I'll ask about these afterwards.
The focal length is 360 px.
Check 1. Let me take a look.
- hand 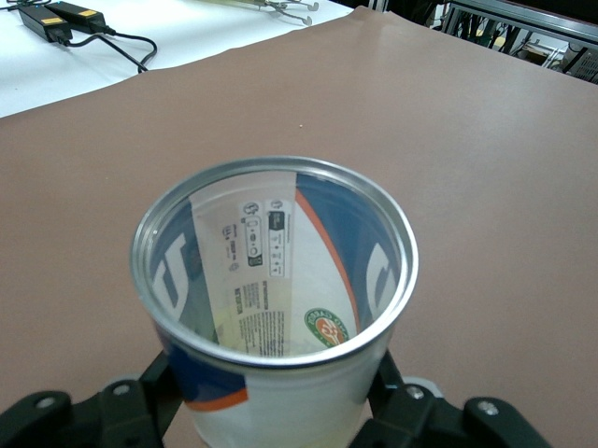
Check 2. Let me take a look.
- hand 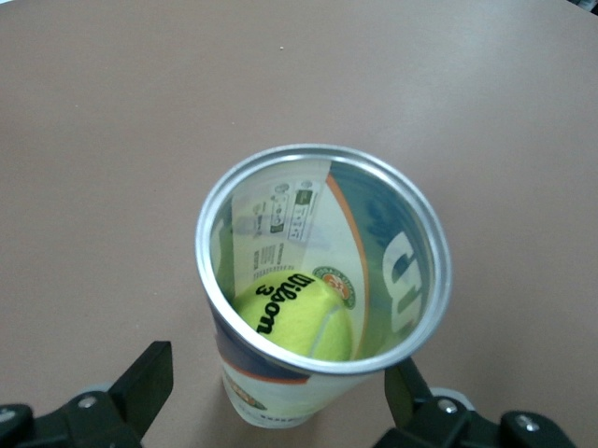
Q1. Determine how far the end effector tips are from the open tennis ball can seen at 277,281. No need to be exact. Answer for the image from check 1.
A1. 0.04 m.

